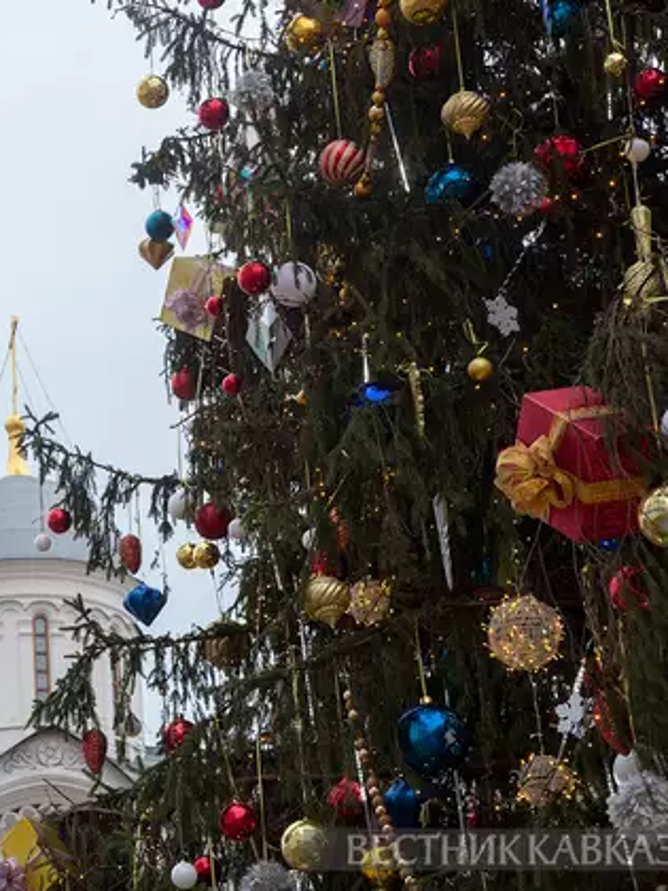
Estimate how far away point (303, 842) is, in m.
5.695
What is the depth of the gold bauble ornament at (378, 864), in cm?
562.1
